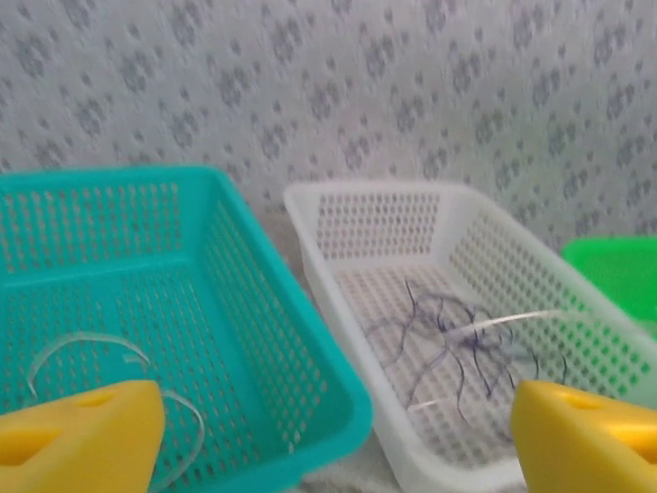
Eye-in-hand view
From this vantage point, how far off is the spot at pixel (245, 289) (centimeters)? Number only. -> 40.3
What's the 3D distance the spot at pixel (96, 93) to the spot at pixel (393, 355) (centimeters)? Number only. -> 47.1
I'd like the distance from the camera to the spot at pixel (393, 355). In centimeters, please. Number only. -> 44.2
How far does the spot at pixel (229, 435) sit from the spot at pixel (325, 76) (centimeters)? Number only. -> 42.1
